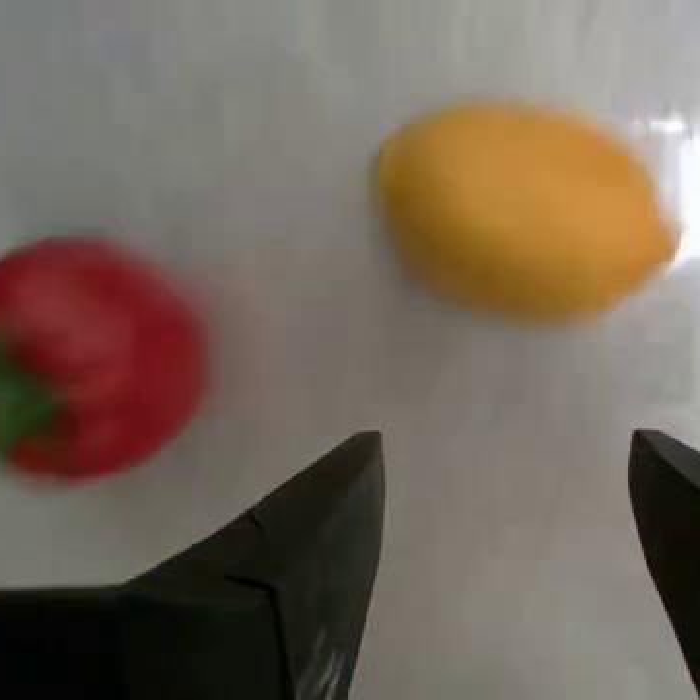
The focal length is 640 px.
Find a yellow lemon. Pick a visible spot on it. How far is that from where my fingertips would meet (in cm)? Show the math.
Where the fingertips would meet: pixel (508, 464), depth ≈ 10.9 cm
Yellow lemon: pixel (524, 210), depth ≈ 16.8 cm
Forward = object depth - fingertip depth = 16.8 - 10.9 = 5.9 cm
Right of the fingertips ≈ 1.0 cm
Down from the fingertips ≈ -5.7 cm
Distance = √(forward² + right² + down²) = √(5.9² + 1.0² + (-5.7)²) = 8.3 cm
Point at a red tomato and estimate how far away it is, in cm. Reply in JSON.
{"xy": [67, 358], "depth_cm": 15.7}
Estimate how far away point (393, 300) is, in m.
0.200
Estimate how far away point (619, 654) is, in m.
0.210
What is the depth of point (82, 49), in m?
0.201
